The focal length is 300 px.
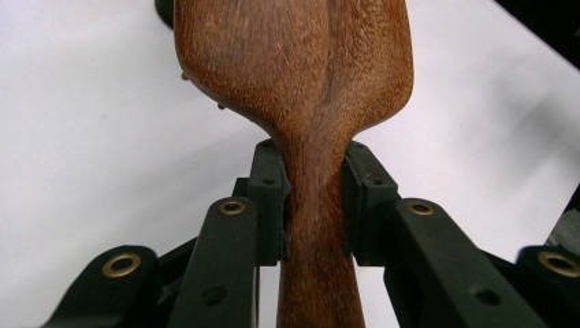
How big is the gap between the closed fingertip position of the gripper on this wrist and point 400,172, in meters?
0.159

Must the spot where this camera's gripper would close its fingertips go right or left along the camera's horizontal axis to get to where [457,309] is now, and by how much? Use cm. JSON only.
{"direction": "right", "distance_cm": 1.7}

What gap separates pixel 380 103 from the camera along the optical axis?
97 mm

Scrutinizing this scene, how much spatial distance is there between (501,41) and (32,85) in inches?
20.33

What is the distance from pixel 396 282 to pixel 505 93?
375 mm

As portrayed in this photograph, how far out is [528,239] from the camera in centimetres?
25.7

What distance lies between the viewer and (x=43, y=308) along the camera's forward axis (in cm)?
14.4

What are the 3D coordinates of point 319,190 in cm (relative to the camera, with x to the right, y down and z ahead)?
(0.9, 0.8, 9.0)

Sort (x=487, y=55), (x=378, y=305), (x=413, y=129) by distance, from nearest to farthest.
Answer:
1. (x=378, y=305)
2. (x=413, y=129)
3. (x=487, y=55)

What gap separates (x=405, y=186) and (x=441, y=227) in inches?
7.35

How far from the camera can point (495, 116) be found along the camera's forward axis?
1.061 feet

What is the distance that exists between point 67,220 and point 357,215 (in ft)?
0.540

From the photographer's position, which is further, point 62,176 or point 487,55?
point 487,55

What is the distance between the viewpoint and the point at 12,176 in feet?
0.540

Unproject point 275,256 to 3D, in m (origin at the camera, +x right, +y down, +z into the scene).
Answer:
(-0.004, 0.025, 0.080)

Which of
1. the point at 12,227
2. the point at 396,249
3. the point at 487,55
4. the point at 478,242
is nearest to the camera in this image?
the point at 396,249

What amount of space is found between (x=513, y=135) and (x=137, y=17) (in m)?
0.384

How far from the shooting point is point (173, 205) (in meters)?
0.183

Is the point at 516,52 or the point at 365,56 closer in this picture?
the point at 365,56

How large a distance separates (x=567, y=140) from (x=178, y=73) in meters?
0.425

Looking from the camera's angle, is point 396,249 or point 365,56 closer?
point 396,249

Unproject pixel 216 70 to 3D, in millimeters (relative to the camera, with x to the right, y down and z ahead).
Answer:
(-23, -29, 92)

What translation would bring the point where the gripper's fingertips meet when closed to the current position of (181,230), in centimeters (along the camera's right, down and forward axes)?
(-7.5, 3.8, 6.7)

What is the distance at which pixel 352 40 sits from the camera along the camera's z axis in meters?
0.095

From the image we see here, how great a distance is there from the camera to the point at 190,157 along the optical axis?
200mm

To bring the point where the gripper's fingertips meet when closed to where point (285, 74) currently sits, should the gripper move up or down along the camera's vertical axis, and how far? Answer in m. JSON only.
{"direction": "up", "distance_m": 0.030}

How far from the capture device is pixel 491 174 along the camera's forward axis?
0.281 metres
